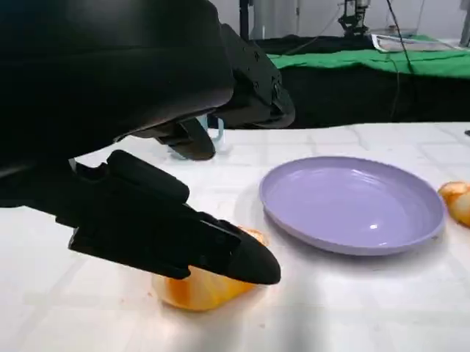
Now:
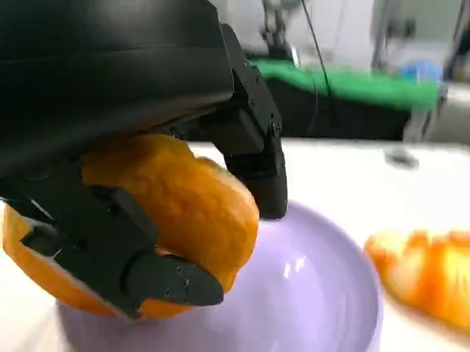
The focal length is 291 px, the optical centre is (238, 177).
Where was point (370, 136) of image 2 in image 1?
[455, 113]
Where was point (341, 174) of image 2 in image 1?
[421, 146]
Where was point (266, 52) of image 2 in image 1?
[345, 39]
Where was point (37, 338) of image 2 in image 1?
[248, 226]
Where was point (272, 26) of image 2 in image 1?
[351, 14]
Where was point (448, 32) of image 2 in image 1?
out of view
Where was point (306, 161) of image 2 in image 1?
[390, 137]
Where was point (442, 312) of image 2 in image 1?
out of view
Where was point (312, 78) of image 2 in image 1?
[394, 63]
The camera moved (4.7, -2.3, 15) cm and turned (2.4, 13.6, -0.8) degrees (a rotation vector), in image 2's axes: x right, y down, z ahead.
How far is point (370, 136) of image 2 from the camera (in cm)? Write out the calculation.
Same point in image 1: (455, 113)
Lens distortion: small
With the camera's turn undone = (455, 113) rotated by (-2.4, -13.6, 0.8) degrees = (362, 135)
Shift in x = 362 - 370 = -8 px, too small to triangulate
Depth by eye ≈ 80.7 cm
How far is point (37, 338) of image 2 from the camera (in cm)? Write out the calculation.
Same point in image 1: (248, 226)
Lens distortion: small
With the camera's turn undone = (248, 226) rotated by (-2.4, -13.6, 0.8) degrees = (177, 239)
Shift in x = 177 - 37 = 140 px
Pixels from centre = 177 - 238 = -61 px
Depth = (focal length × move right - pixels from centre × move ahead) / shift = (291 × 4.7 - (-61) × 15) / 140 = (1367.7 - (-915)) / 140 = 2282.7 / 140 = 16.3 cm
